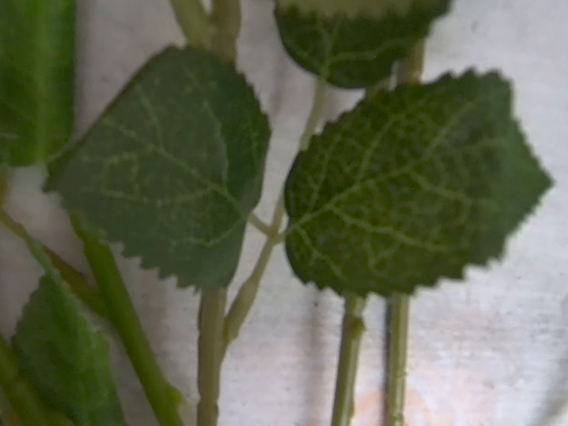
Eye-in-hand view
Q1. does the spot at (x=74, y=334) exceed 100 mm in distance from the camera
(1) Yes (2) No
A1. 2

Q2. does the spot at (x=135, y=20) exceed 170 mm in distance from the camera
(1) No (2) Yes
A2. 1

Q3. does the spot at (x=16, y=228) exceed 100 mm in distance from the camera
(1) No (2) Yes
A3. 1

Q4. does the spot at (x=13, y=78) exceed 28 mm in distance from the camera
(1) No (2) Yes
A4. 2

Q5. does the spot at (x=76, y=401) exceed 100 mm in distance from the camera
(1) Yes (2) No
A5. 2

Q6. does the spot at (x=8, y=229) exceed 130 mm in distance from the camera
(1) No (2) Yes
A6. 1

